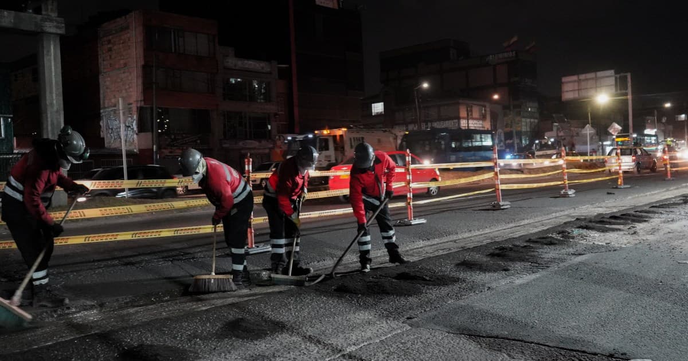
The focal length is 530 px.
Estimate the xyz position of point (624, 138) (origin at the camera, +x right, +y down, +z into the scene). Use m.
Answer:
(21.57, -3.25, 41.06)

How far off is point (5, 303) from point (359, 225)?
12.3 feet

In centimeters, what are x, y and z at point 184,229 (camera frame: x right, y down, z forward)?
(-233, 72, 778)

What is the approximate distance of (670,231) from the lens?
8703mm

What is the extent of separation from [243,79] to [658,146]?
101ft

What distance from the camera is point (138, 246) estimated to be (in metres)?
8.88

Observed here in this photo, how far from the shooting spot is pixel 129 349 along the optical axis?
393cm

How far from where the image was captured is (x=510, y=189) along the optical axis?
21.2m

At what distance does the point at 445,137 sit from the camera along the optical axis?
1363 inches

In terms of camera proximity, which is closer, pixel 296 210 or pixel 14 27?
pixel 296 210

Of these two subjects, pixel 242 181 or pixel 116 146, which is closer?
pixel 242 181

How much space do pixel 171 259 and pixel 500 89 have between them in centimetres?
7228

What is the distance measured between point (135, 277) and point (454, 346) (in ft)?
14.0

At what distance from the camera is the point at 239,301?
17.2 ft

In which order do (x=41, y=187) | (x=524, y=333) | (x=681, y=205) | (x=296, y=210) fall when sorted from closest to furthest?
(x=524, y=333) → (x=41, y=187) → (x=296, y=210) → (x=681, y=205)

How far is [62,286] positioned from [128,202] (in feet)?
32.2

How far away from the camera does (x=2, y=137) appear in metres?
21.2

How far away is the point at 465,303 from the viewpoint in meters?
4.91

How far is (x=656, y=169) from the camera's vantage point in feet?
96.9

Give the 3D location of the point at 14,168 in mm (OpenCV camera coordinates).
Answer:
(-3306, -118, 5352)

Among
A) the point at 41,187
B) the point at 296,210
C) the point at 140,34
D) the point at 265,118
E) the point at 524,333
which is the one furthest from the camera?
the point at 265,118

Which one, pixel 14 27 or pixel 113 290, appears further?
pixel 14 27

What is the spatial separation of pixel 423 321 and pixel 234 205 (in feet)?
8.43
